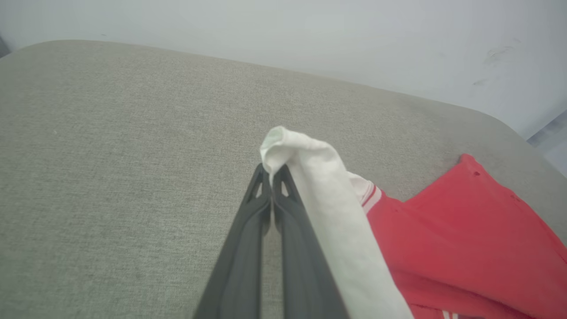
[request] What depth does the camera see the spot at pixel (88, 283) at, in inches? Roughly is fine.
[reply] About 6 in.
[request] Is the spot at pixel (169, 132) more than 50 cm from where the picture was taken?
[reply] No.
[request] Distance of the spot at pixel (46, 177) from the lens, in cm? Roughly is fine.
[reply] About 18 cm from the camera.
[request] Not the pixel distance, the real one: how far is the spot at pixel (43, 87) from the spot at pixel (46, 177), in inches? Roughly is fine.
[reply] Estimated: 6 in.
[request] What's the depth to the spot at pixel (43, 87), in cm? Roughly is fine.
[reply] Close to 26 cm.
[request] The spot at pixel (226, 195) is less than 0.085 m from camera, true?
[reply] No.
